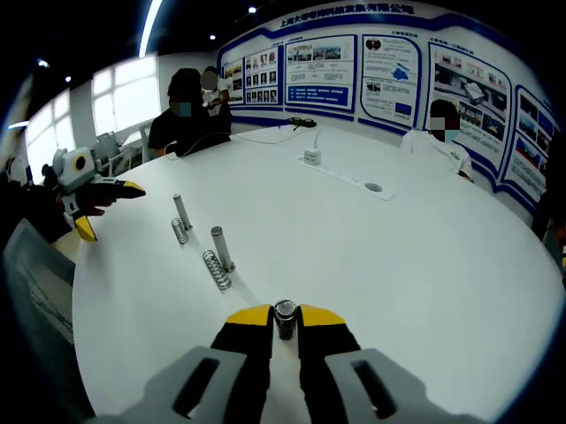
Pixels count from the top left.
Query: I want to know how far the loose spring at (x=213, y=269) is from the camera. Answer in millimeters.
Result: It's roughly 190 millimeters from the lens.
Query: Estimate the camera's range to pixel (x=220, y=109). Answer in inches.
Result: Depth: 75.4 inches.
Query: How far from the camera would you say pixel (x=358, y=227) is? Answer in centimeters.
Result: Roughly 26.1 centimeters from the viewpoint.
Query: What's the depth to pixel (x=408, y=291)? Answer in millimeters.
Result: I'd say 168 millimeters.
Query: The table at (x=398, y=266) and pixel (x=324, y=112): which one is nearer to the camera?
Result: The table at (x=398, y=266) is the nearer one.
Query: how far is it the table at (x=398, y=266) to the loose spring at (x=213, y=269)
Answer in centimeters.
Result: My estimate is 22.2 centimeters.
